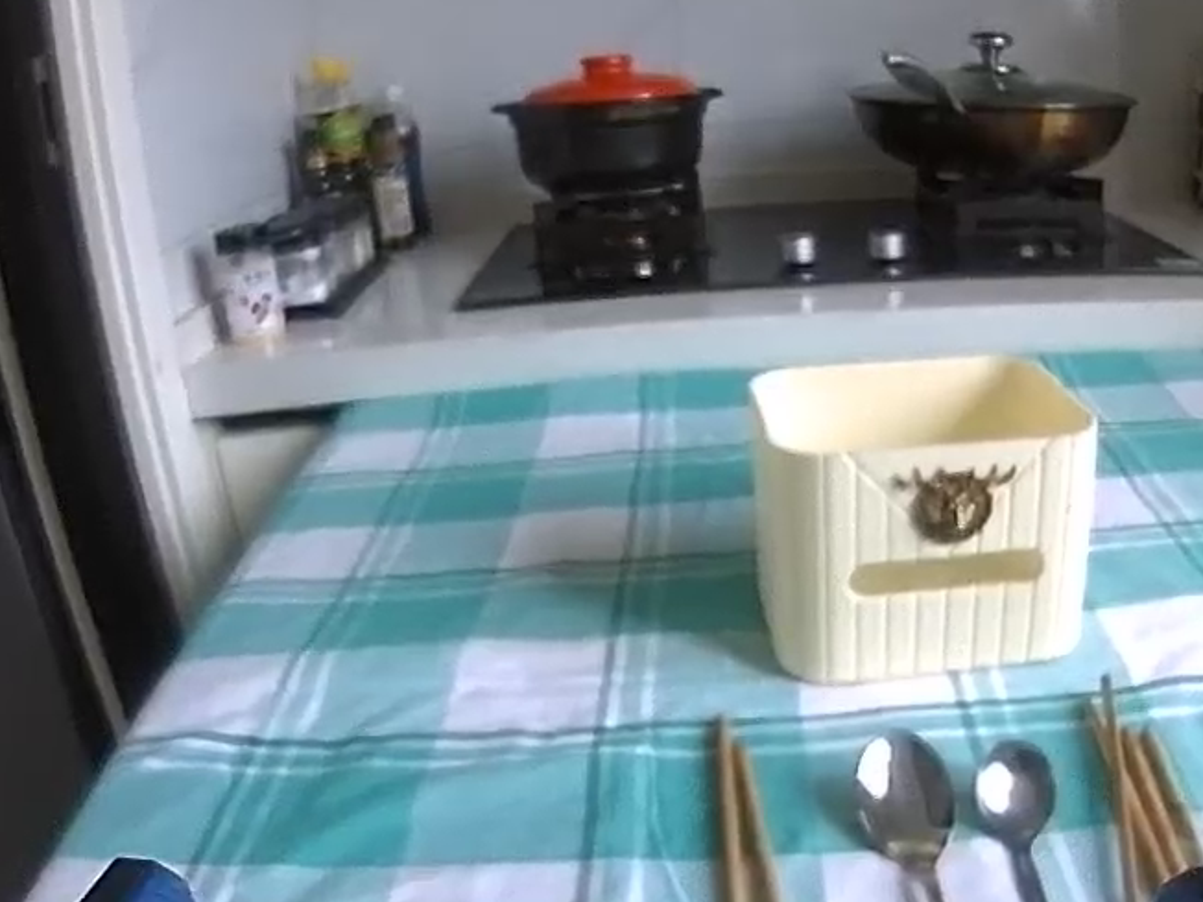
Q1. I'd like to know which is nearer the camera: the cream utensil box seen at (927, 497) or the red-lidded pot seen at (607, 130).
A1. The cream utensil box.

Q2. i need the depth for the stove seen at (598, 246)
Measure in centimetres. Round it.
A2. About 117 cm.

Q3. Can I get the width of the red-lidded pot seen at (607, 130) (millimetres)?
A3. About 204 mm.

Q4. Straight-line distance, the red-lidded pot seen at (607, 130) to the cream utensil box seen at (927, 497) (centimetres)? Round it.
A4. About 75 cm.

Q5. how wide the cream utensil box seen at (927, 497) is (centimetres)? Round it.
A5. About 16 cm.

